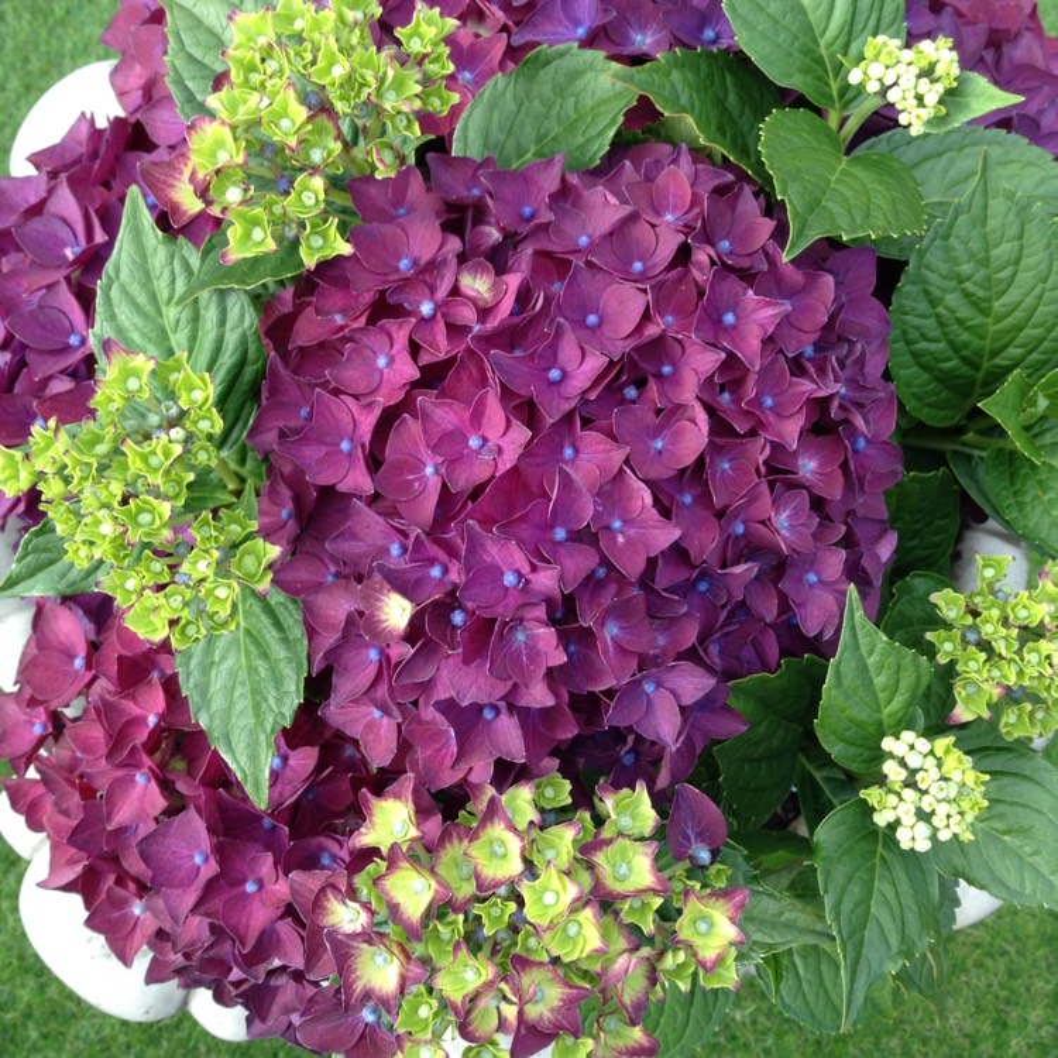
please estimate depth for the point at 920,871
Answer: roughly 0.495 m
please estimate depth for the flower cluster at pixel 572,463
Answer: roughly 0.429 m
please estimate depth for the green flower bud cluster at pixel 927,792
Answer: roughly 0.478 m
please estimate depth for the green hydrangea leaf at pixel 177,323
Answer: roughly 0.481 m
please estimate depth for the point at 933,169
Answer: roughly 0.530 m
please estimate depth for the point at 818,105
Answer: roughly 0.509 m
